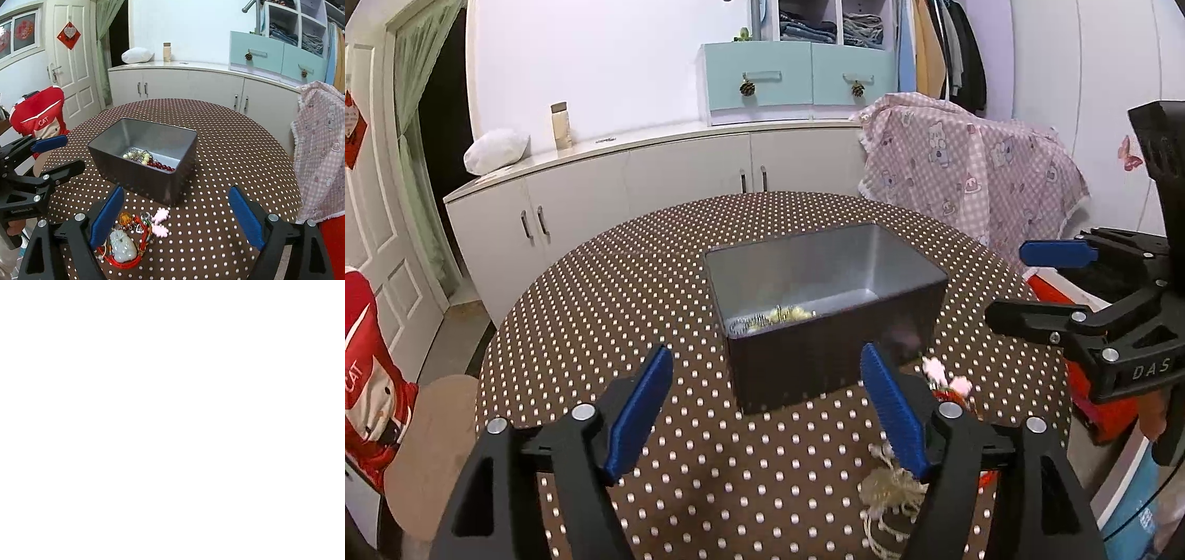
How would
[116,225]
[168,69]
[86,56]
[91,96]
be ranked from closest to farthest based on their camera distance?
[116,225], [168,69], [86,56], [91,96]

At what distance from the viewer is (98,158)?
19.5 cm

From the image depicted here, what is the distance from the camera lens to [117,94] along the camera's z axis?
1298 millimetres

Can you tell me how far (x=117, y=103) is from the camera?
1359 millimetres

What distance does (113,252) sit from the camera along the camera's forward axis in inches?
4.91

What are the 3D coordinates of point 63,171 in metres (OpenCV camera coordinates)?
(-0.108, 0.030, 0.118)

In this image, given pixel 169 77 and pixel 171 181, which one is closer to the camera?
pixel 171 181

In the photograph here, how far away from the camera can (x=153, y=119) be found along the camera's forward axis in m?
0.395

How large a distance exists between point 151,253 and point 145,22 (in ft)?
5.958

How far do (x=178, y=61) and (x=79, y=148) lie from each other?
136.1cm

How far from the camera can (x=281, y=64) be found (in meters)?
0.697

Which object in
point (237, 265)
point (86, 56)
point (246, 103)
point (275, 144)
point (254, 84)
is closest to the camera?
point (237, 265)

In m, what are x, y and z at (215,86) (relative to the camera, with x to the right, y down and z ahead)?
(0.280, -0.357, 0.910)

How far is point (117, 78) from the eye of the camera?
120.1 cm

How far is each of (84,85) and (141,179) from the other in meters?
2.220

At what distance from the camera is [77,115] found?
1.783 m

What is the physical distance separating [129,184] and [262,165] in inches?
9.15

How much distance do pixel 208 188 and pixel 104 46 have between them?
2668 millimetres

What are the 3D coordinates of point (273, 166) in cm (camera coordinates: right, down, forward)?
(18.8, 4.7, 23.2)

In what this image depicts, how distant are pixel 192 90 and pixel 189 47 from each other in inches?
23.36

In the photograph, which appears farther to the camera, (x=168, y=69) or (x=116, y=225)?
(x=168, y=69)

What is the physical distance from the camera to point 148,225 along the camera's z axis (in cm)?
15.5
